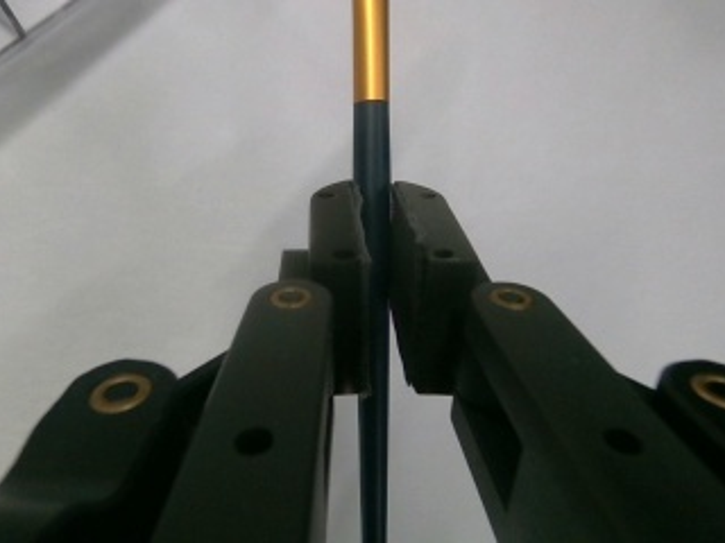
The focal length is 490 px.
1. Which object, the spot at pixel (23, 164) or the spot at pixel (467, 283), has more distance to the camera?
the spot at pixel (23, 164)
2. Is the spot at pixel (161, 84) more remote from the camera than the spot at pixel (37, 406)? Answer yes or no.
yes
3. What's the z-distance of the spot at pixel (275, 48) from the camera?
7.5 inches
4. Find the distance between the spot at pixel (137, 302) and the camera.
6.2 inches
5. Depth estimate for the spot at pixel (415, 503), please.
6.3 inches
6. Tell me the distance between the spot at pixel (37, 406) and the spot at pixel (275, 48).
6.0 inches
